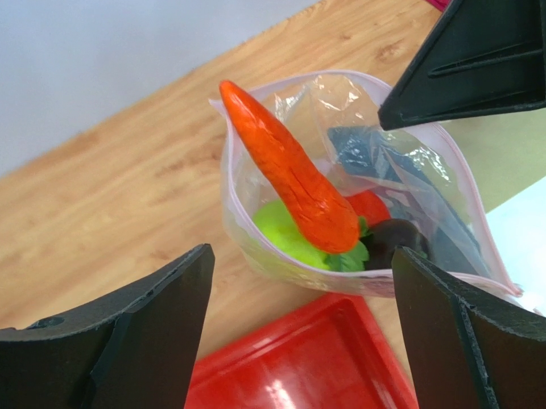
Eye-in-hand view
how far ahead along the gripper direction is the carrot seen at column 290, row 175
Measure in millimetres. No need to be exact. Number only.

54

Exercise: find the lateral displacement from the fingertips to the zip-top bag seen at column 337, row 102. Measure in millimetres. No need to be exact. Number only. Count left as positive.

-19

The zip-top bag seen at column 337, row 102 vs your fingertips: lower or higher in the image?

higher

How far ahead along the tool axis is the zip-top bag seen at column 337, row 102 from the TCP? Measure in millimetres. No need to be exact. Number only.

105

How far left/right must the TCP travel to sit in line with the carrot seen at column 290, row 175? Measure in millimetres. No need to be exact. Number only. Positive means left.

7

